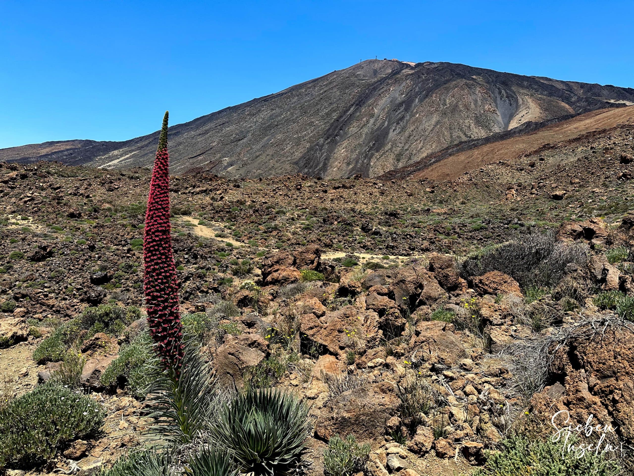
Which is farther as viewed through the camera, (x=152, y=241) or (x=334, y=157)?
(x=334, y=157)

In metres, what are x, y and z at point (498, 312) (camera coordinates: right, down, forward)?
(2.55, 1.04, 4.67)

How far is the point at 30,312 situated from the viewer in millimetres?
8625

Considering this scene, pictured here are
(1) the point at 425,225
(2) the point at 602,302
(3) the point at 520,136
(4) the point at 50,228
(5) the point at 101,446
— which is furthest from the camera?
(3) the point at 520,136

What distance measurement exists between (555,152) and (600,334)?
30.4 meters

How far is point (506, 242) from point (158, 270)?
537 inches

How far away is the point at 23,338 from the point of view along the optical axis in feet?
22.1

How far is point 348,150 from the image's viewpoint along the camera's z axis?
56.5 m

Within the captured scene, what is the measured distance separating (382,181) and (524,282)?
23004 millimetres

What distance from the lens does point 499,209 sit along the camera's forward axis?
842 inches

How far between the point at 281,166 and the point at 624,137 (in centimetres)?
4478

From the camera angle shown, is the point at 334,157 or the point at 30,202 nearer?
the point at 30,202

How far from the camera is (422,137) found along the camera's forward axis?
175 ft

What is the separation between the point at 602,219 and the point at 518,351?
12433 millimetres

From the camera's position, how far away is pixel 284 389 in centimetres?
399

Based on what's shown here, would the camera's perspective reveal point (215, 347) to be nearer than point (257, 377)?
No

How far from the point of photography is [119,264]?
39.0 ft

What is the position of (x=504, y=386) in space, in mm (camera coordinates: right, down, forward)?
(1861, 1473, 3301)

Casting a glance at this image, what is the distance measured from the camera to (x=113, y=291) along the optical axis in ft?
33.3

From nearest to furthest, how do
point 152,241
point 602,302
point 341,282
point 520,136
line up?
point 152,241
point 602,302
point 341,282
point 520,136

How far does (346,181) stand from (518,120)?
4255cm

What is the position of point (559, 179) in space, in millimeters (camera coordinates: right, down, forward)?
(16512, -4000, 22625)

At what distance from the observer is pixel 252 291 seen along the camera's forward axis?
8.55 meters
